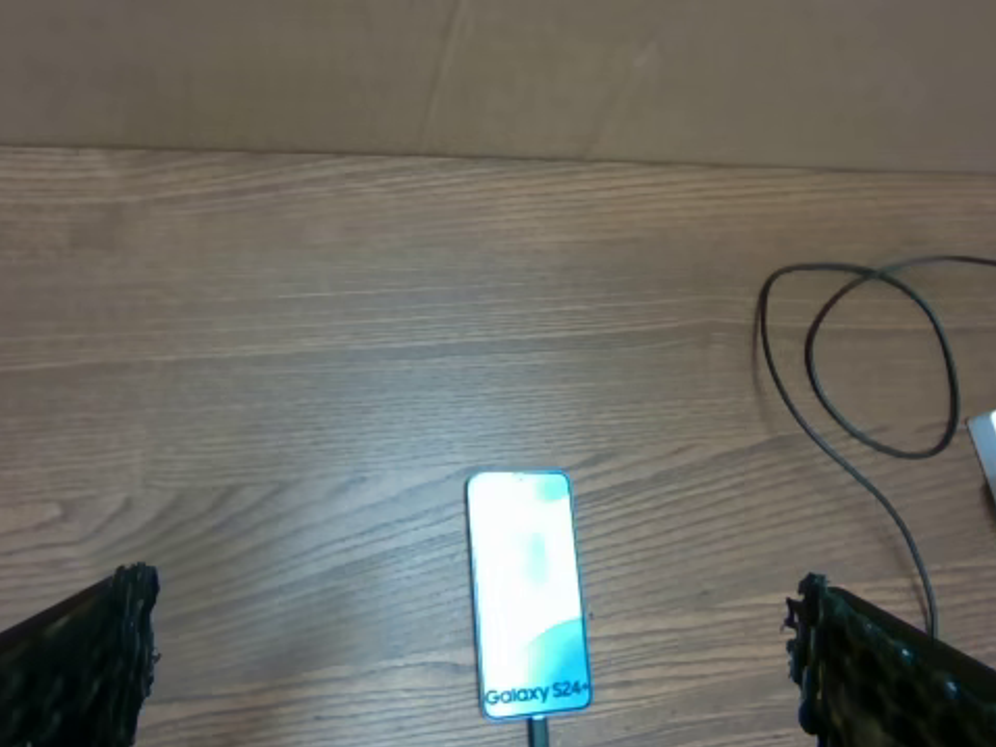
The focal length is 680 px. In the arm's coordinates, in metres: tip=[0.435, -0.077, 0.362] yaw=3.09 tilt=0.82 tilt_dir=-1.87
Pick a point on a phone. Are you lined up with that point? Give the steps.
Phone: pixel (531, 633)
Going straight down, the gripper lands at: (328, 610)
Error right in the picture ≈ 0.133 m
Error up in the picture ≈ -0.014 m
Picture right, in the arm's axes = (cos(yaw), sin(yaw)) = (cos(3.09), sin(3.09)) = (-0.999, 0.052)
Picture up, in the arm's axes = (-sin(yaw), cos(yaw)) = (-0.052, -0.999)
Move = error right × picture right + error up × picture up = 0.133 × (-0.999, 0.052) + (-0.014) × (-0.052, -0.999) = (-0.132, 0.021) m
Target = tip + move = (0.435, -0.077) + (-0.132, 0.021) = (0.303, -0.056) m
Length of the move = √((-0.132)² + 0.021²) = 0.134 m
Lined up (within 0.02 m)? 0.134 ≥ 0.02, so no
